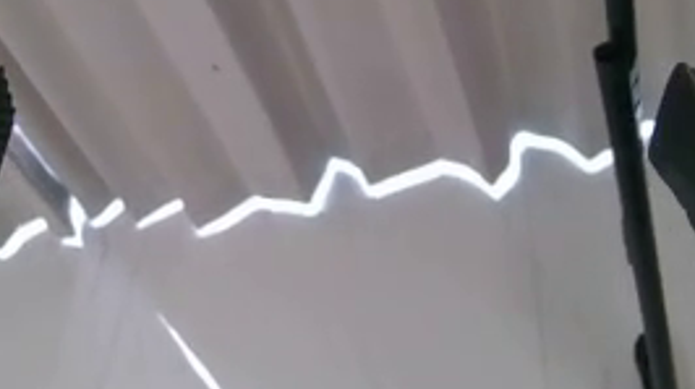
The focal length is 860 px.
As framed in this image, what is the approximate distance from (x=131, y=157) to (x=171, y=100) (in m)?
0.177

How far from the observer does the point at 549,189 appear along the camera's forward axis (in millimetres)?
1452

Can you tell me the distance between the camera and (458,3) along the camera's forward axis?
49.83 inches

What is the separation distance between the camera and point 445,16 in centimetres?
127.8

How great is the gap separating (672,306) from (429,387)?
0.363 metres

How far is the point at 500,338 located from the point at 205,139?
23.39 inches

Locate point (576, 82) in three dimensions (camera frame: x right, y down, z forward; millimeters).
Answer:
(356, -180, 1374)

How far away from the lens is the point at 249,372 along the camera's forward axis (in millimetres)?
1387

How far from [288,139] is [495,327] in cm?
46.6

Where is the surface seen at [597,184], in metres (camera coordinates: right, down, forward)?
(0.400, -0.020, 1.433)

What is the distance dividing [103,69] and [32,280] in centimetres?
50.3

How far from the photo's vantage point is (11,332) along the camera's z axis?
1565 millimetres

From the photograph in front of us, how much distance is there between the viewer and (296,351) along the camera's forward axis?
1390mm

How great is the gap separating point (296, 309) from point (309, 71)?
0.396m

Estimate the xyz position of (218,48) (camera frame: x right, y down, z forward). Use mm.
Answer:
(-209, -233, 1328)

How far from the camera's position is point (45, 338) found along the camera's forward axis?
1540 millimetres

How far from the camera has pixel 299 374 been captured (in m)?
1.360

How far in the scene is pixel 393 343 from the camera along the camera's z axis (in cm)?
135.4
